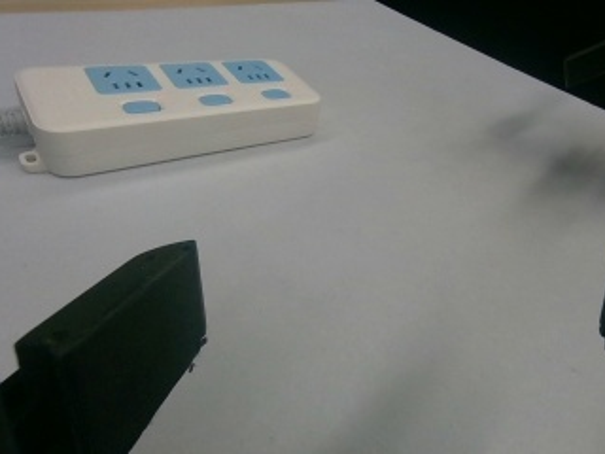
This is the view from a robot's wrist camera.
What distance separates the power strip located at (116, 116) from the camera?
0.213 m
